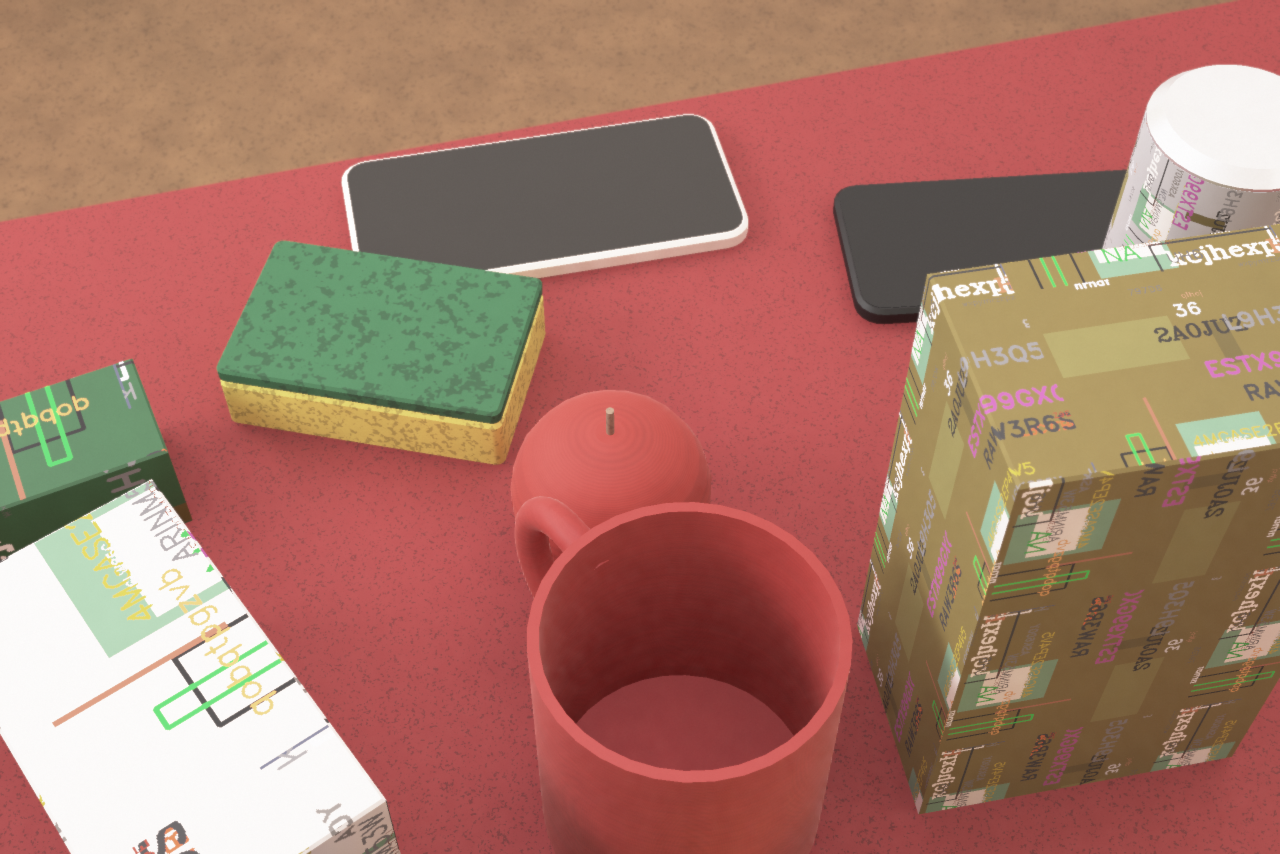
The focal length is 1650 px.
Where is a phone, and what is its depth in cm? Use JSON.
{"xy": [552, 200], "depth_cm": 63.0}
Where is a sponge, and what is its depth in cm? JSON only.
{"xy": [385, 351], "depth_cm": 55.4}
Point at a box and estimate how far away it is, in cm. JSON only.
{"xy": [1082, 519], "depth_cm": 37.1}
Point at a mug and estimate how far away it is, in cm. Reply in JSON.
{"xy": [680, 679], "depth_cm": 50.5}
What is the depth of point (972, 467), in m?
0.38
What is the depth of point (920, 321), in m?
0.41
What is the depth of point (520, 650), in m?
0.52
